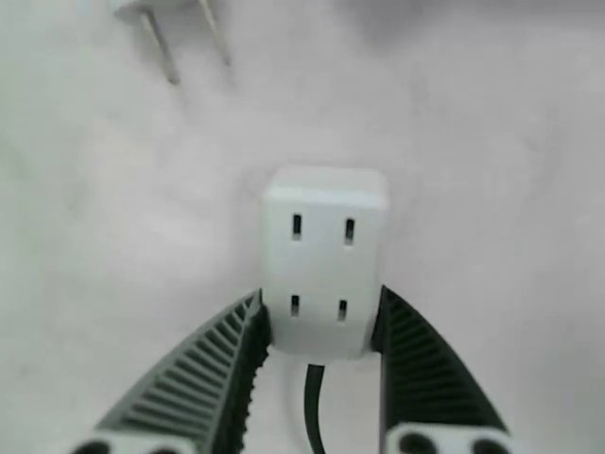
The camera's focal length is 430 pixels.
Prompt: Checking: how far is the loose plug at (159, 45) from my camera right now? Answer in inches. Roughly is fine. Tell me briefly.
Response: Relative to the camera, the loose plug at (159, 45) sits at a depth of 4 in.

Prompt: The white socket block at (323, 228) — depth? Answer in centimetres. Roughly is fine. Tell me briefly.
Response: The camera is separated from the white socket block at (323, 228) by 10 cm.

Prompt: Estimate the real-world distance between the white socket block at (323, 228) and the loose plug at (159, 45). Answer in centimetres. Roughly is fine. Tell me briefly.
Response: From the white socket block at (323, 228) to the loose plug at (159, 45) it is 6 cm.

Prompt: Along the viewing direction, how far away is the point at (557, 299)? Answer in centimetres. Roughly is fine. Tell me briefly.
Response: From where the picture was taken, the point at (557, 299) is about 14 cm away.

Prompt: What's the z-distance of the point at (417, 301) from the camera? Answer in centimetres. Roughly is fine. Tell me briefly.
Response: The point at (417, 301) appears at a camera distance of 14 cm.

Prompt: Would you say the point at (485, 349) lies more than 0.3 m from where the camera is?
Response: No.

